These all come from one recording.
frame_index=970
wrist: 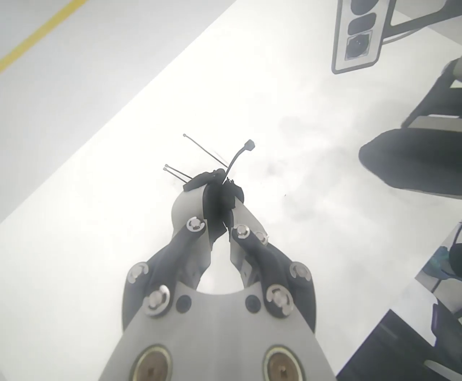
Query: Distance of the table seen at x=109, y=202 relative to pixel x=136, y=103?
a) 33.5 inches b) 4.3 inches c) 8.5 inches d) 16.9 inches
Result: c)
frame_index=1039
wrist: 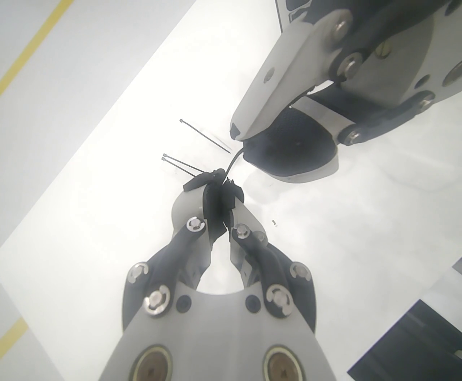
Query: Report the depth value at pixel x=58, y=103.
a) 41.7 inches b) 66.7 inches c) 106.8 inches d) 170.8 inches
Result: a)
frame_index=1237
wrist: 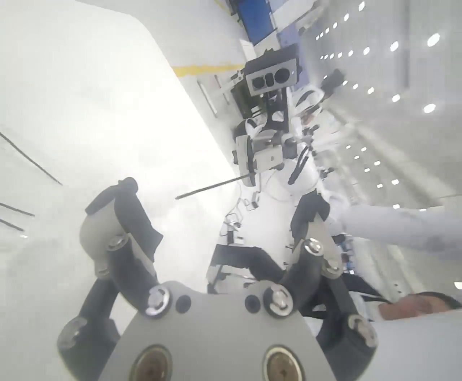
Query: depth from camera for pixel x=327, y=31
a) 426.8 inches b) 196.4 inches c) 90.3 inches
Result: b)
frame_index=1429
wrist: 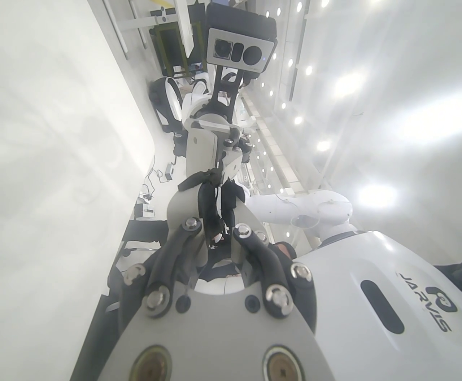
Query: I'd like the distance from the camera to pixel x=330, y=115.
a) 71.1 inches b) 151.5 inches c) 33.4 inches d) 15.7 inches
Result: b)
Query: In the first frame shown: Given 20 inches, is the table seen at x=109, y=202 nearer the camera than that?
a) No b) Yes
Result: b)
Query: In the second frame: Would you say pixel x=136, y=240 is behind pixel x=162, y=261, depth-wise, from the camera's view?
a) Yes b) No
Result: a)
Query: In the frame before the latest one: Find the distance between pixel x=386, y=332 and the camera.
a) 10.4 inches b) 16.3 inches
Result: a)
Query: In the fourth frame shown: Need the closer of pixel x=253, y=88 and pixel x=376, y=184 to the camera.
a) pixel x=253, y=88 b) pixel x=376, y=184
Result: b)
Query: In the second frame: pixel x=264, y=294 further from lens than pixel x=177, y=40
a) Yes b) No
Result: b)
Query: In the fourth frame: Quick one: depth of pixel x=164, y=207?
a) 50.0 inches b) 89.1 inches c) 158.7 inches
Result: b)
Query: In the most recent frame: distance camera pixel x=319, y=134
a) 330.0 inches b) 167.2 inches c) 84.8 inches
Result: b)
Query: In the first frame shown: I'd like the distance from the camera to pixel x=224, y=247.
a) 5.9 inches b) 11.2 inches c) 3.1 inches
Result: b)
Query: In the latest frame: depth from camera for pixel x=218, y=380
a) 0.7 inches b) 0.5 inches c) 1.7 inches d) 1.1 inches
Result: c)
